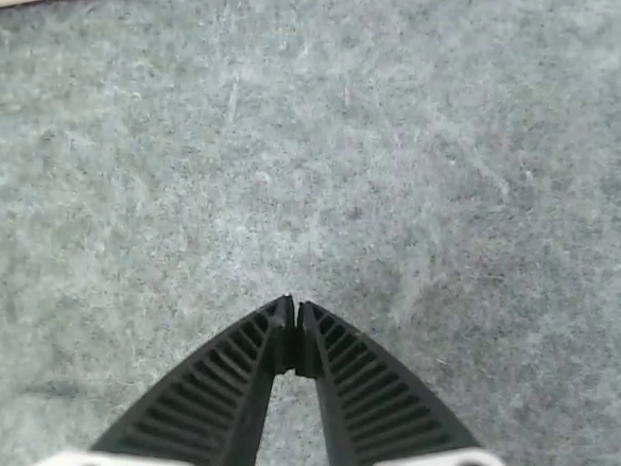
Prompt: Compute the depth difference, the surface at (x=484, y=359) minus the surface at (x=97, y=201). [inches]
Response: -1.3 inches

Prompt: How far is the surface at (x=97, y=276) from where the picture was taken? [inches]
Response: 6.8 inches

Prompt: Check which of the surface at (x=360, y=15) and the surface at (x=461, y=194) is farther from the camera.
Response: The surface at (x=360, y=15)

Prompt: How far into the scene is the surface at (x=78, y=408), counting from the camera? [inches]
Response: 6.3 inches

